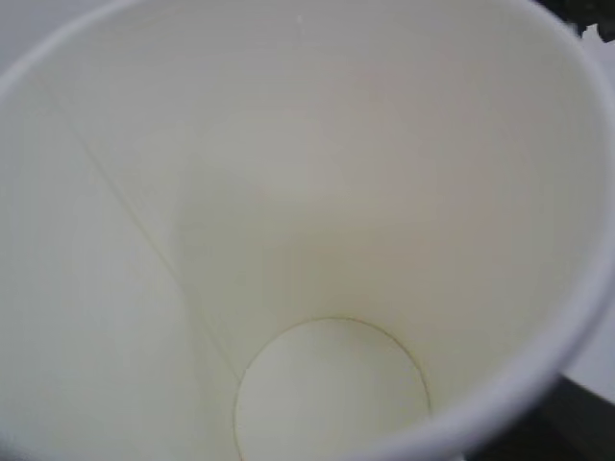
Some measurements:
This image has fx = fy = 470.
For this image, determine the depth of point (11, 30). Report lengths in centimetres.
It's roughly 40.6 centimetres from the lens.
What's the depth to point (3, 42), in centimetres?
Point (3, 42) sits about 40.0 centimetres away.
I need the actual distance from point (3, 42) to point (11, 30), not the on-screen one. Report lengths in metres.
It comes to 0.014 metres.
